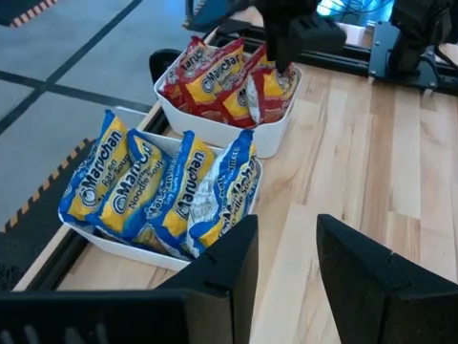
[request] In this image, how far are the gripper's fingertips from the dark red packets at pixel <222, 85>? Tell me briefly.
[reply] Estimated at 38.2 cm.
